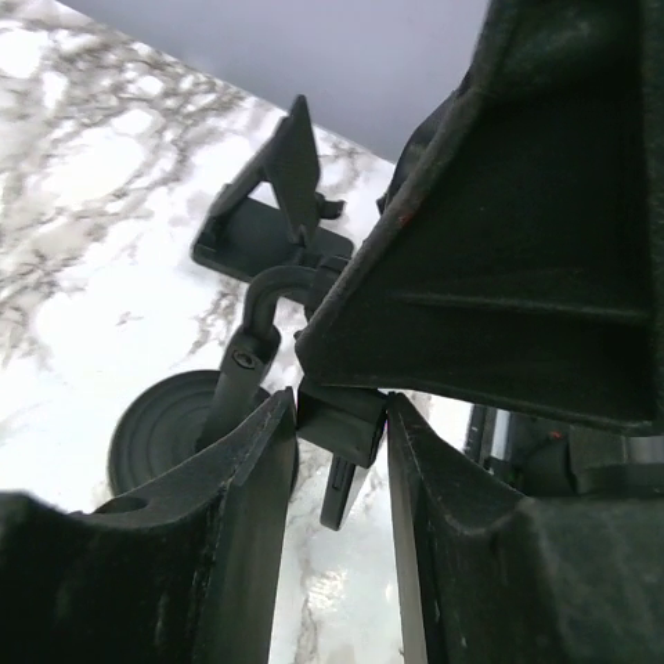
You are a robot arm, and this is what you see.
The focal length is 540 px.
If a person nudged the marble at (78, 152) into line with the gripper, toward which side of the image would they nudge it?
Answer:
Right.
What 3D move in camera directions (left/right, up/down, forward/back) takes the black holder at (246, 235) to the position of the marble at (78, 152)?
Answer:
Left 12.6 centimeters, up 6.2 centimeters, back 0.6 centimeters.
